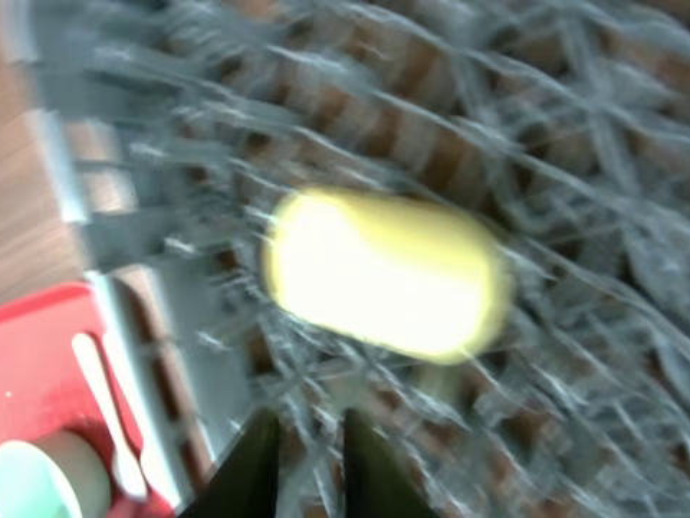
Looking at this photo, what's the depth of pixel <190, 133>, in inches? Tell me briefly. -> The distance from the camera to pixel <190, 133> is 12.5 in.
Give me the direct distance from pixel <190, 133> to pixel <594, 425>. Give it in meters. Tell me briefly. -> The direct distance between pixel <190, 133> and pixel <594, 425> works out to 0.309 m.
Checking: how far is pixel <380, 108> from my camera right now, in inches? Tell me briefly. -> Pixel <380, 108> lies at roughly 11.0 in from the camera.
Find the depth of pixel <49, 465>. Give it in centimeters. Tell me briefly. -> Seen from the camera, pixel <49, 465> lies at a depth of 38.0 cm.
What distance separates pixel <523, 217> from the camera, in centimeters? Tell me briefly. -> Pixel <523, 217> has a depth from the camera of 26.0 cm.
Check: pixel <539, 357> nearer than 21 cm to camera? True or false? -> False
